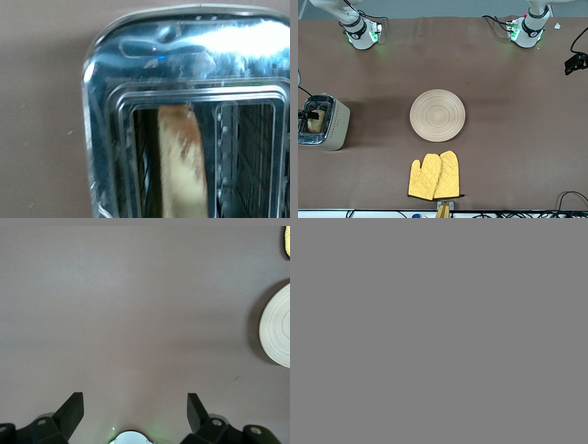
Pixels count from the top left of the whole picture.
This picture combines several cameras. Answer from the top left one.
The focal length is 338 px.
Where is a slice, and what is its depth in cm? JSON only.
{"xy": [183, 192], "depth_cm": 19.3}
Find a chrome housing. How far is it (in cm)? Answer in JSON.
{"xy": [201, 68], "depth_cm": 19.5}
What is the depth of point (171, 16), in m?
0.191
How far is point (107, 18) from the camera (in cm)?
35.5
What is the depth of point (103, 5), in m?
0.351
